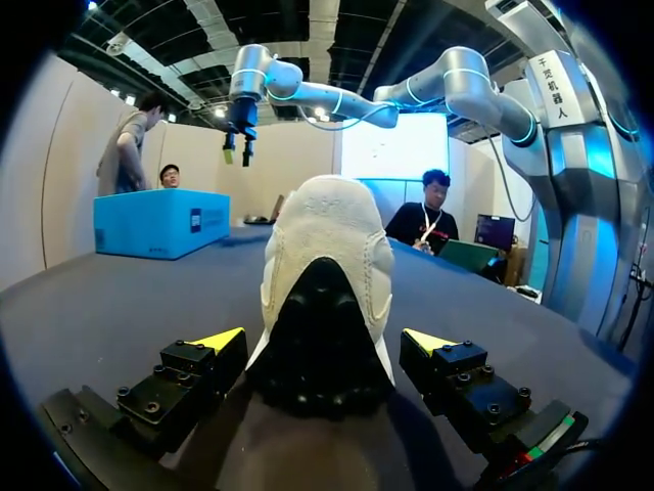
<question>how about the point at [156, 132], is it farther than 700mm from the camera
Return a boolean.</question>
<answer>True</answer>
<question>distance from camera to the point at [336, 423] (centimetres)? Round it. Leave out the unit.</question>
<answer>9</answer>
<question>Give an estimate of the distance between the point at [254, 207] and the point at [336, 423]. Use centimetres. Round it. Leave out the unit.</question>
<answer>252</answer>
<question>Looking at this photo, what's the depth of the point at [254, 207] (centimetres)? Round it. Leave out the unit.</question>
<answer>240</answer>
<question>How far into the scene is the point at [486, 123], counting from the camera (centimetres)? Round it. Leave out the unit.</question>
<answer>35</answer>
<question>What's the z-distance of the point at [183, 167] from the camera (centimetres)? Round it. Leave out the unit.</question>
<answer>202</answer>
